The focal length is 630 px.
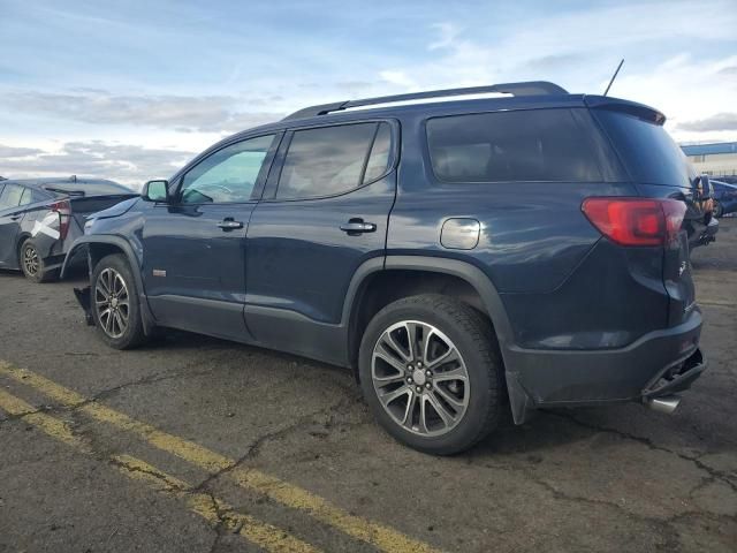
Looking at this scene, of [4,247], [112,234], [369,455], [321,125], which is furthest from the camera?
[4,247]

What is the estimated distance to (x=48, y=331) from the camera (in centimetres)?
593

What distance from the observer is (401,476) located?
3027mm

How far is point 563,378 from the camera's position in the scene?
9.48ft

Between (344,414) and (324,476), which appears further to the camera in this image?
(344,414)

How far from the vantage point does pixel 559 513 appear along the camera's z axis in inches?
105

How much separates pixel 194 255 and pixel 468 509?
261cm

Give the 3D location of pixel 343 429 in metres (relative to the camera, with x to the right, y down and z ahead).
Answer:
(-0.14, 0.87, 3.58)

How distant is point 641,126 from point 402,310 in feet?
5.10

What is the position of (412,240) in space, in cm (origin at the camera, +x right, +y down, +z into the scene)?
(23, -19, 321)

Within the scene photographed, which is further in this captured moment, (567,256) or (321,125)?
(321,125)

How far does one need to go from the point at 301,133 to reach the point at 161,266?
150 cm

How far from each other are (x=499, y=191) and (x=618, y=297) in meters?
0.74

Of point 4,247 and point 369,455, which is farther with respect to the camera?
point 4,247

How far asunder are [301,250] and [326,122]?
0.85m

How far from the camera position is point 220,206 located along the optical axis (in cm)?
427

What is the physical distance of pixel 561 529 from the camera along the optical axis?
256 cm

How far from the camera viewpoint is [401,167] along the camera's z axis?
3.45m

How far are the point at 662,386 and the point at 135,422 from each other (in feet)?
9.35

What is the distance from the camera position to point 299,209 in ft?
12.4

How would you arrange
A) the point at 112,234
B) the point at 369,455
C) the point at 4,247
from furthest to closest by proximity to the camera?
the point at 4,247
the point at 112,234
the point at 369,455

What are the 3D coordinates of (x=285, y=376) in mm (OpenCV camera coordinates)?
(-599, 715, 4512)

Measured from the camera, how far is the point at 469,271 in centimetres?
303
